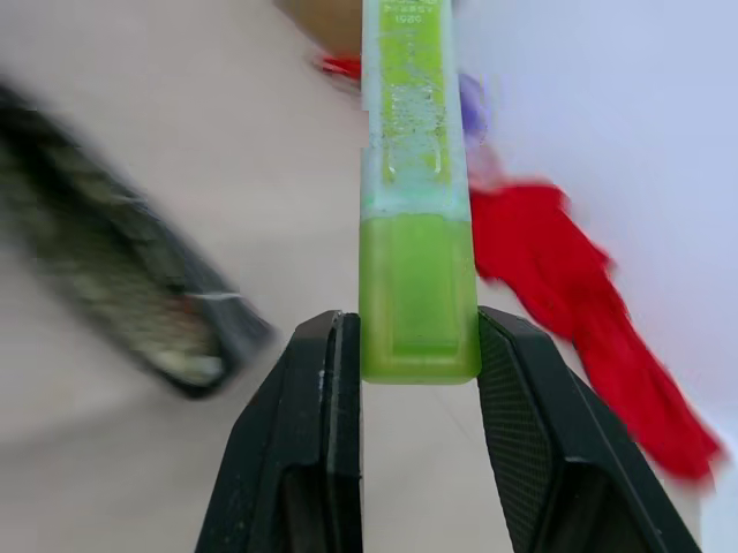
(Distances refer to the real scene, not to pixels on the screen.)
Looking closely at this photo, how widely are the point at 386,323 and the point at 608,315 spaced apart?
0.54 metres

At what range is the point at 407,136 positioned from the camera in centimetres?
10.7

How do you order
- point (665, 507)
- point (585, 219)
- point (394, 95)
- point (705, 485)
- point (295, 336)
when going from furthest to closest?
point (585, 219) → point (705, 485) → point (394, 95) → point (295, 336) → point (665, 507)

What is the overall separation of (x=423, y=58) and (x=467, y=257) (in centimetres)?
5.5

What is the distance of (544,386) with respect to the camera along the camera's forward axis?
0.218ft

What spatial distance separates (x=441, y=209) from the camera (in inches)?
3.96

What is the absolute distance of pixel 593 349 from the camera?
1.710ft

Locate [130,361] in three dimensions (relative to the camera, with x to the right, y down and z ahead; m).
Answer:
(-0.111, 0.041, 0.216)

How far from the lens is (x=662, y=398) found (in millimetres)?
523

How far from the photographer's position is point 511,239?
53.6 centimetres

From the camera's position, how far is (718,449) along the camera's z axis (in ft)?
1.82

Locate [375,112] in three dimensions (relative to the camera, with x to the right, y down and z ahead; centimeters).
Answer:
(0.3, -4.0, 11.0)

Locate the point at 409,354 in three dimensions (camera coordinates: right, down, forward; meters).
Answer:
(0.009, 0.015, 0.089)

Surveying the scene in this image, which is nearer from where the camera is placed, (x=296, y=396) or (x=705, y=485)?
(x=296, y=396)

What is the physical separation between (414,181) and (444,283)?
2.5 centimetres

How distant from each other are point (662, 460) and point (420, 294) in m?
0.53

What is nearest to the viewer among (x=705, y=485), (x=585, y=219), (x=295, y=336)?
(x=295, y=336)

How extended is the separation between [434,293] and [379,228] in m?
0.02

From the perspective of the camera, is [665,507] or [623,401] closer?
[665,507]

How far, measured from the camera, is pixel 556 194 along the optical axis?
577 millimetres

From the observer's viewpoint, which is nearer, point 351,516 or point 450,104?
point 351,516

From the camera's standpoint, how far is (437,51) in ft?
0.38
